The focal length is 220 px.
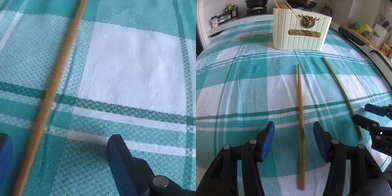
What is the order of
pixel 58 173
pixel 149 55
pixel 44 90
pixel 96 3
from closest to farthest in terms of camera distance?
pixel 58 173 → pixel 44 90 → pixel 149 55 → pixel 96 3

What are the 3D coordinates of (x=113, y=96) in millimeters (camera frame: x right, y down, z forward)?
(10, -1, 148)

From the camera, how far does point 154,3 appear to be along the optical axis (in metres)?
0.203

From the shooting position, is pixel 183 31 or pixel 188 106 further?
pixel 183 31

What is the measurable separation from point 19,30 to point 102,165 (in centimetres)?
12.6

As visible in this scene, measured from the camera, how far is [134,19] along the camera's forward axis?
18.9 centimetres

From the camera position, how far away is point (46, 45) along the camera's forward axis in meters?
0.164

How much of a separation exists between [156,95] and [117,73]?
3.1 cm

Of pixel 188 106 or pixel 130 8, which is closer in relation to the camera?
pixel 188 106

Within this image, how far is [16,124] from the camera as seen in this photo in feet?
0.430

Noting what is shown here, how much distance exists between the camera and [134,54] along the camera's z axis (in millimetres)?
168

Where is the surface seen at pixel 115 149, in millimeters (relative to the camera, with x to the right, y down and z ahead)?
(9, 26, 109)

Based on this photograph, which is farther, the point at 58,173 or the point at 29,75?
the point at 29,75

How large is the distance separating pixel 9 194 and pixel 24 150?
0.029 metres

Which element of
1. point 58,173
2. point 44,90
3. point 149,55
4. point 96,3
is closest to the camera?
point 58,173

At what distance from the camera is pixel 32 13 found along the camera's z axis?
18.1 cm

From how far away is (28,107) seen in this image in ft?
0.450

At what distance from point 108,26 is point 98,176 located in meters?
0.120

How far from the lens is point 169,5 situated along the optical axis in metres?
0.205

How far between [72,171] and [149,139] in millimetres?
51

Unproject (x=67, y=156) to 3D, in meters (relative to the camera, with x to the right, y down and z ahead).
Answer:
(-0.017, 0.034, 0.126)

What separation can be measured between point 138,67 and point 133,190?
100mm

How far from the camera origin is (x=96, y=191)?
117 mm
